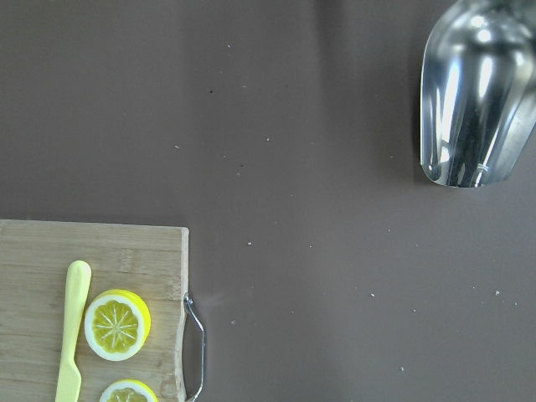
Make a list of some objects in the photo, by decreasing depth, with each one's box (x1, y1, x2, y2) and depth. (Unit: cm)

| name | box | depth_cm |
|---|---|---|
| wooden cutting board | [0, 220, 188, 402] | 35.2 |
| yellow plastic knife | [55, 260, 91, 402] | 35.1 |
| yellow toy lemon | [85, 289, 151, 361] | 34.0 |
| metal scoop | [420, 0, 536, 188] | 30.3 |

